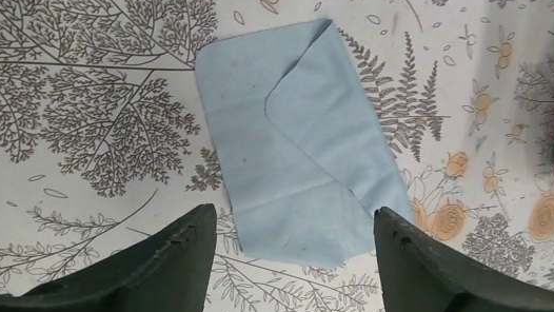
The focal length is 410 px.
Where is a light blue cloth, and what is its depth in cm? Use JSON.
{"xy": [310, 170], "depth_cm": 22.3}
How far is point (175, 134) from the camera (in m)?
0.189
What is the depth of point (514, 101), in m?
0.278
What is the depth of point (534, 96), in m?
0.285
